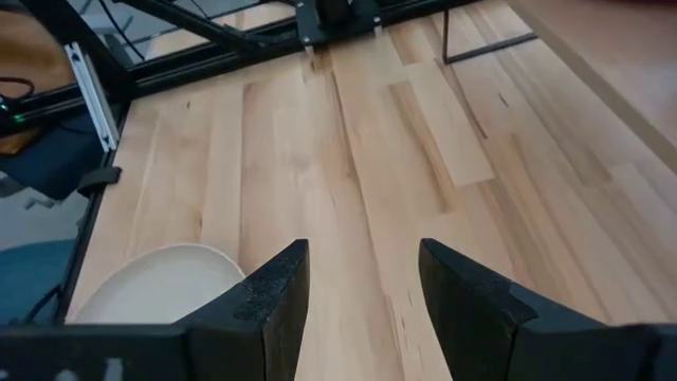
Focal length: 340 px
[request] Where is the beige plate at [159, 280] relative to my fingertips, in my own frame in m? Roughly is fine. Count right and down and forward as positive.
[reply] (-0.20, 0.16, 0.21)
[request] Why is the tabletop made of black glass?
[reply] It isn't; it's light wood.
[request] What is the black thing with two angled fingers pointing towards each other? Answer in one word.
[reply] Gripper
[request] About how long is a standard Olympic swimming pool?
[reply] A standard Olympic swimming pool is 50 metres long.
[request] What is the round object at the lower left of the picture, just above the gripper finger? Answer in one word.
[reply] Plate
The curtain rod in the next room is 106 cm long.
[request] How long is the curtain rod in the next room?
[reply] The curtain rod is 106 cm long.
